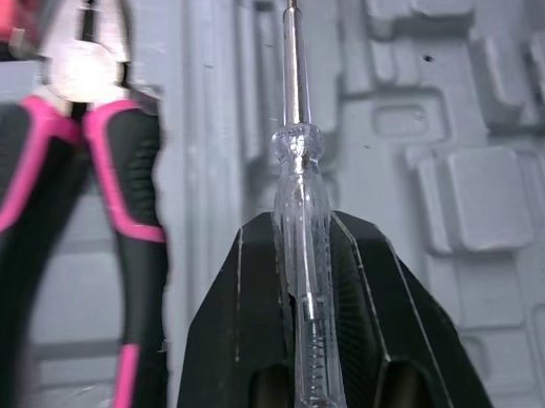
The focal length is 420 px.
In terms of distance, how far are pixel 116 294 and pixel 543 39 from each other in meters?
0.16

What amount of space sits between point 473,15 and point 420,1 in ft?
0.07

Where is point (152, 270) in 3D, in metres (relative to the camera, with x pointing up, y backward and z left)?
(-0.018, -0.109, 0.032)

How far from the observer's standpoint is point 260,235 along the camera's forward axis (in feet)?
0.28

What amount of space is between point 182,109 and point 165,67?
1.5cm

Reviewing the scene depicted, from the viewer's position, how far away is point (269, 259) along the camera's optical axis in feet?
0.24

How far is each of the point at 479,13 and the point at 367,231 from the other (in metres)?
0.11

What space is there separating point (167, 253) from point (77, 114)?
0.05 m

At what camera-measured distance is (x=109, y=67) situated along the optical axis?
12.3 centimetres

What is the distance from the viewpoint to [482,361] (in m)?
0.12

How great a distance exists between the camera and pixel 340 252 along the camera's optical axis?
8.4cm

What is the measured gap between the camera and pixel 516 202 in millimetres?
118

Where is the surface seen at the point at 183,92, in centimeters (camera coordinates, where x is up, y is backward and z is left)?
(3.3, -12.1, 2.6)

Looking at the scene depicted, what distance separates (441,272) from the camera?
5.03 inches

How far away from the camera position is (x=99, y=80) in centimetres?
12.2

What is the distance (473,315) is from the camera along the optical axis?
126 mm

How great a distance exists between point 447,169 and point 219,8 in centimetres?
8.6

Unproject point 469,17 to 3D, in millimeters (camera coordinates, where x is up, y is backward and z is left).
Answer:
(62, -132, -65)
